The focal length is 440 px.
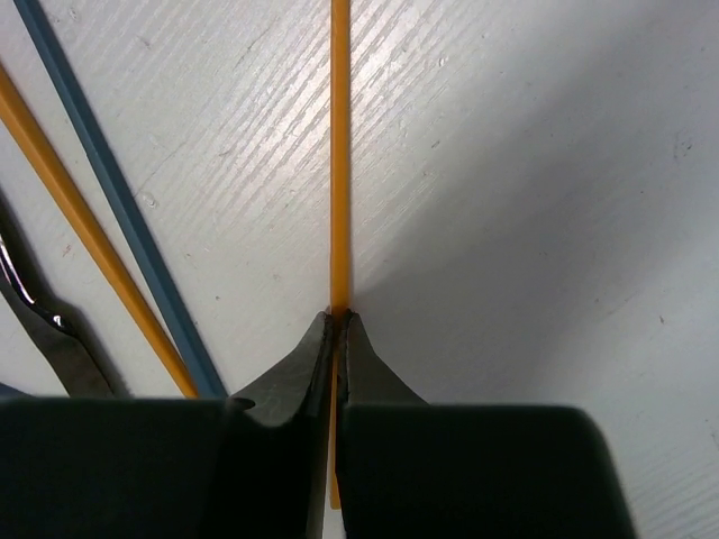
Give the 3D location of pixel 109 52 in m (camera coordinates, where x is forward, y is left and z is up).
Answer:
(0.131, 0.075, 0.067)

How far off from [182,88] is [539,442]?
5.42 inches

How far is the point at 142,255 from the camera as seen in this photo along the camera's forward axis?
0.487 ft

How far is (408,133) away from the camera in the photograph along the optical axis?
12.6 centimetres

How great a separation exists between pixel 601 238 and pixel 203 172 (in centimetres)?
12.3

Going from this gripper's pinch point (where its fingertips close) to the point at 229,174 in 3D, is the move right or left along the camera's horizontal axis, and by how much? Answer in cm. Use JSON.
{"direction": "left", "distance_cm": 3.5}

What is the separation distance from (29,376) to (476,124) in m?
0.195

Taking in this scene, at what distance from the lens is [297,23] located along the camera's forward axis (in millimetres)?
121

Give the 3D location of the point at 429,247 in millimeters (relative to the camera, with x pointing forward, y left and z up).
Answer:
(137, -22, 9)

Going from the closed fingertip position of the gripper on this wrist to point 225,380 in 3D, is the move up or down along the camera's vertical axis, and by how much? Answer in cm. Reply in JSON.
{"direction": "down", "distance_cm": 2.2}

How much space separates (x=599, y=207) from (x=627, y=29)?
45mm

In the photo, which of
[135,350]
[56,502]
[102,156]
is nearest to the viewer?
[56,502]

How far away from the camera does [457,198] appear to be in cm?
13.1

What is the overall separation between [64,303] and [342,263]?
10.8 centimetres

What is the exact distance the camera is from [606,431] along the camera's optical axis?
0.491ft

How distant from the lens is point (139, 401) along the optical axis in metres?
0.034

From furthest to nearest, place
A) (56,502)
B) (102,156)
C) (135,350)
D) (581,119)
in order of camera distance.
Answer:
(135,350) > (102,156) > (581,119) > (56,502)

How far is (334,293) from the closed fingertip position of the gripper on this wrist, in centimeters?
1.2

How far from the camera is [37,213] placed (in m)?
0.152

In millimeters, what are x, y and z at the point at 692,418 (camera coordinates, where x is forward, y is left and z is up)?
(144, -110, -47)

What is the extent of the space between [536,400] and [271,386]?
0.103 m

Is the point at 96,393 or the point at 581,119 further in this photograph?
the point at 96,393

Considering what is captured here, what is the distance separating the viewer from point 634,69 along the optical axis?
0.372ft

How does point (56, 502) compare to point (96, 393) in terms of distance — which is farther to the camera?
point (96, 393)

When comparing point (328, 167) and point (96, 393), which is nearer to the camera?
point (328, 167)

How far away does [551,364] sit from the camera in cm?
14.4

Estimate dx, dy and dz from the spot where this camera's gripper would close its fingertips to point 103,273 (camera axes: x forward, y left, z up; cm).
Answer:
(0.4, 8.4, 1.8)
